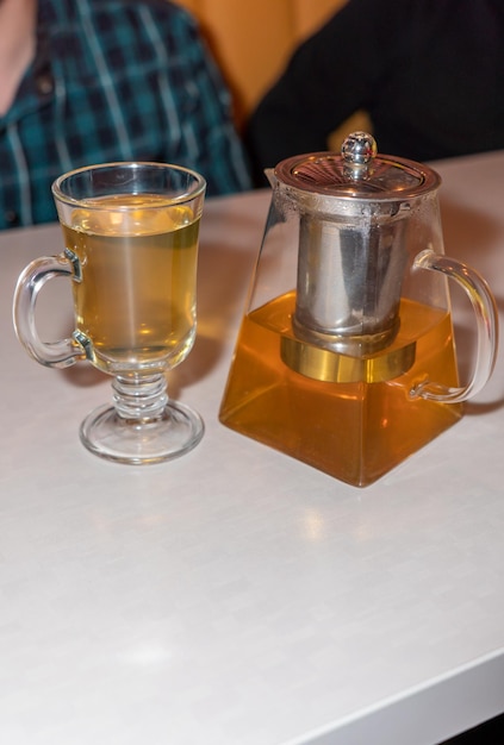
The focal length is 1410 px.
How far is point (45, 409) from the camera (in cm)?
77.0
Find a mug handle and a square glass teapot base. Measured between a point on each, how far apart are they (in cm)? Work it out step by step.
Mug handle: pixel (29, 307), depth ≈ 69.7 cm
Square glass teapot base: pixel (338, 407), depth ≈ 70.1 cm
Difference in the image plane ≈ 16.2 cm
Depth difference = 70.1 - 69.7 = 0.4 cm
Distance = √(difference in the image plane² + depth difference²) = √(16.2² + 0.4²) = 16.2 cm
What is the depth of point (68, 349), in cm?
71.4
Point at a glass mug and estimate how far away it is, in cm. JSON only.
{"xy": [125, 300], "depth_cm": 69.6}
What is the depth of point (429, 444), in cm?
73.4
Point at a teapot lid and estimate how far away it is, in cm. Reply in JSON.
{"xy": [358, 173], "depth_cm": 68.7}
